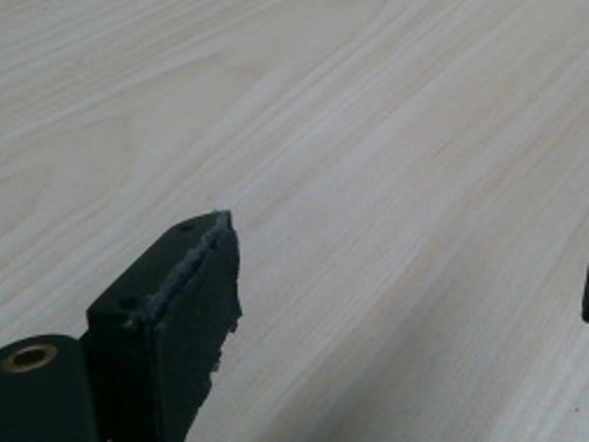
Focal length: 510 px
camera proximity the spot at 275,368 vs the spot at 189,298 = spot at 189,298
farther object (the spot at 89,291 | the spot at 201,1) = spot at 201,1
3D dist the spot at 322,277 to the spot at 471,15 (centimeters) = 16.0
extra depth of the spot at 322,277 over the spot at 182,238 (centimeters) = 7.3
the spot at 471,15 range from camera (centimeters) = 23.4
